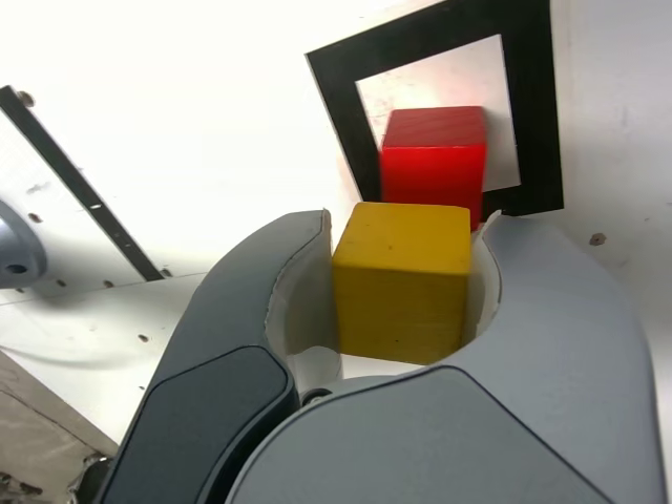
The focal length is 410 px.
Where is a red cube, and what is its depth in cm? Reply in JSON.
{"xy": [435, 169], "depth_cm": 15.7}
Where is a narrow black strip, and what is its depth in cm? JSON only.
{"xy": [72, 184], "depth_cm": 26.6}
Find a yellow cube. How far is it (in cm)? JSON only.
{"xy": [400, 279], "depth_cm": 11.1}
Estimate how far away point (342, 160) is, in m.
0.211
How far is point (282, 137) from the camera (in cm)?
21.1
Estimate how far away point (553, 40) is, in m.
0.158
